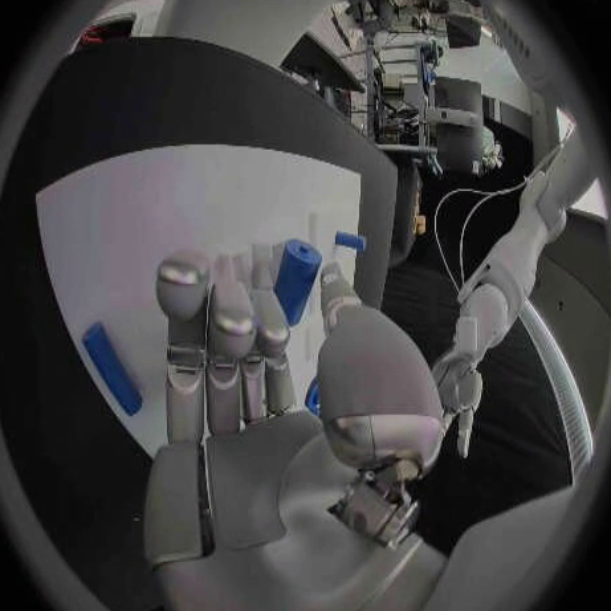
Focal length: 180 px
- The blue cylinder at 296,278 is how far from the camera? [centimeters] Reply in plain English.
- From where the picture was taken, the blue cylinder at 296,278 is about 14.7 cm away.
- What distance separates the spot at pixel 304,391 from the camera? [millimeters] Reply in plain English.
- The spot at pixel 304,391 sits 291 mm from the camera.
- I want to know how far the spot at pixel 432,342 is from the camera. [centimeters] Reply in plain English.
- From where the picture was taken, the spot at pixel 432,342 is about 129.5 cm away.
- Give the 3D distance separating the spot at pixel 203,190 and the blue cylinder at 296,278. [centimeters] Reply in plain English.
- The distance separating the spot at pixel 203,190 and the blue cylinder at 296,278 is roughly 9.0 cm.
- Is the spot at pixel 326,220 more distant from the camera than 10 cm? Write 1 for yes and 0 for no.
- 1
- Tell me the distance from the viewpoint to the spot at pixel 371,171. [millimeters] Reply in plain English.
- Seen from the camera, the spot at pixel 371,171 lies at a depth of 331 mm.
